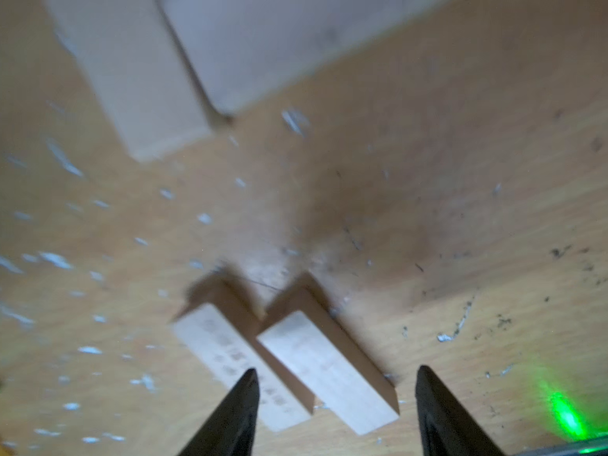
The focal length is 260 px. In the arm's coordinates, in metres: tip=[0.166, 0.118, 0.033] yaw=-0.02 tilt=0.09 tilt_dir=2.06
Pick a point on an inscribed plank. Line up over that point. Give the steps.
Inscribed plank: pixel (227, 358)
Spot straight below the gripper: (331, 356)
Gap right in the picture: about -0.043 m
Gap up in the picture: about -0.004 m
Picture right, in the arm's axes = (cos(yaw), sin(yaw)) = (cos(-0.02), sin(-0.02)) = (1.000, -0.020)
Picture up, in the arm's axes = (-sin(yaw), cos(yaw)) = (0.020, 1.000)
Move = gap right * picture right + gap up * picture up = -0.043 * (1.000, -0.020) + (-0.004) * (0.020, 1.000) = (-0.043, -0.003) m
Target = tip + move = (0.166, 0.118) + (-0.043, -0.003) = (0.123, 0.115) m
Distance to move = sqrt((-0.043)^2 + (-0.003)^2) = 0.043 m
Already lined up (within 0.02 m)? 0.043 >= 0.02, so no
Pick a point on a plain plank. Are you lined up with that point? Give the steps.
Plain plank: pixel (329, 377)
Spot straight below the gripper: (331, 356)
Gap right in the picture: about -0.001 m
Gap up in the picture: about -0.011 m
Picture right, in the arm's axes = (cos(yaw), sin(yaw)) = (cos(-0.02), sin(-0.02)) = (1.000, -0.020)
Picture up, in the arm's axes = (-sin(yaw), cos(yaw)) = (0.020, 1.000)
Move = gap right * picture right + gap up * picture up = -0.001 * (1.000, -0.020) + (-0.011) * (0.020, 1.000) = (-0.001, -0.011) m
Target = tip + move = (0.166, 0.118) + (-0.001, -0.011) = (0.165, 0.107) m
Distance to move = sqrt((-0.001)^2 + (-0.011)^2) = 0.011 m
Lined up (within 0.02 m)? 0.011 < 0.02, so yes
